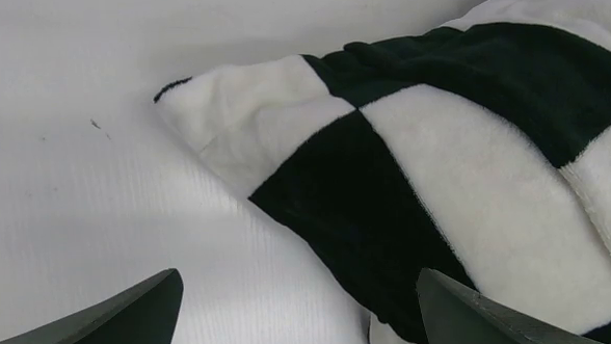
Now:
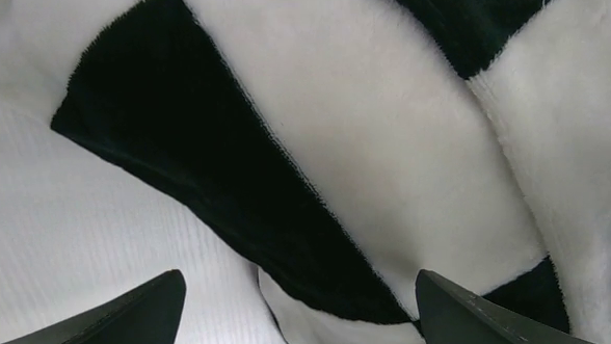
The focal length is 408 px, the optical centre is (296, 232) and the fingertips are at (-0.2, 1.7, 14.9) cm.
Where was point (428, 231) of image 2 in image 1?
[532, 276]
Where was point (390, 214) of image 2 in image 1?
[502, 260]
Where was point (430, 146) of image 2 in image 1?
[533, 215]
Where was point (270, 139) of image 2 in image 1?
[419, 203]
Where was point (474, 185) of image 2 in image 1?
[568, 243]
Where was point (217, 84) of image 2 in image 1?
[385, 168]
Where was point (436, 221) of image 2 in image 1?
[538, 269]
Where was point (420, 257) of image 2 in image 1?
[525, 299]
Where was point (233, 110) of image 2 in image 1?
[394, 185]
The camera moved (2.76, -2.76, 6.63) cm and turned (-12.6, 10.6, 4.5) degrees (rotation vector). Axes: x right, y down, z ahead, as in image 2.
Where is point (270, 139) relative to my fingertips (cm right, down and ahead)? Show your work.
In image 1: (419, 203)
Lens distortion: small
Corrected for the turn = (419, 203) rotated by (12.6, -10.6, -4.5) degrees = (337, 106)
Shift in x = 337 - 270 = 67 px
Pixels from centre = 337 - 296 = 41 px
Depth = (focal length * move right - pixels from centre * move ahead) / shift = (408 * 2.76 - 41 * 6.63) / 67 = (1126.08 - 271.83) / 67 = 854.25 / 67 = 12.8 cm
Right of the camera = (x - centre x) * depth / focal length = (270 - 296) * 12.8 / 408 = -0.8 cm
Down from the camera = (y - centre y) * depth / focal length = (139 - 232) * 12.8 / 408 = -2.9 cm
From the fingertips = (right, down, depth) - fingertips = (-0.8, -2.9, 12.8) - (-0.2, 1.7, 14.9) = (-0.6, -4.6, -2.1) cm
Would the fingertips close on that exact spot? no
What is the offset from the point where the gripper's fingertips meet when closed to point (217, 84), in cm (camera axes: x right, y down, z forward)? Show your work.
In image 1: (385, 168)
Lens distortion: small
Corrected for the turn = (385, 168) rotated by (12.6, -10.6, -4.5) degrees = (302, 69)
Shift in x = 302 - 217 = 85 px
Pixels from centre = 302 - 296 = 6 px
Depth = (focal length * move right - pixels from centre * move ahead) / shift = (408 * 2.76 - 6 * 6.63) / 85 = (1126.08 - 39.78) / 85 = 1086.3 / 85 = 12.8 cm
Right of the camera = (x - centre x) * depth / focal length = (217 - 296) * 12.8 / 408 = -2.5 cm
Down from the camera = (y - centre y) * depth / focal length = (84 - 232) * 12.8 / 408 = -4.6 cm
From the fingertips = (right, down, depth) - fingertips = (-2.5, -4.6, 12.8) - (-0.2, 1.7, 14.9) = (-2.3, -6.3, -2.1) cm
Would the fingertips close on that exact spot? no
